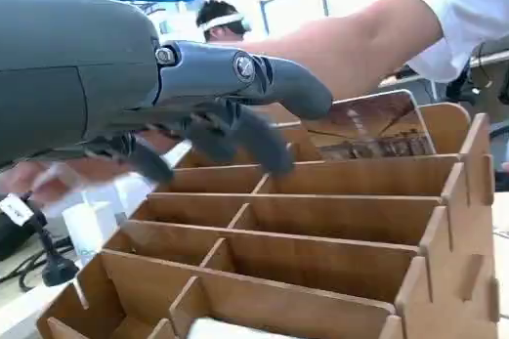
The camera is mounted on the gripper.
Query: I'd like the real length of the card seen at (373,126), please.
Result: 5.2cm
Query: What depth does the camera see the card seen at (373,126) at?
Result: 18.3cm
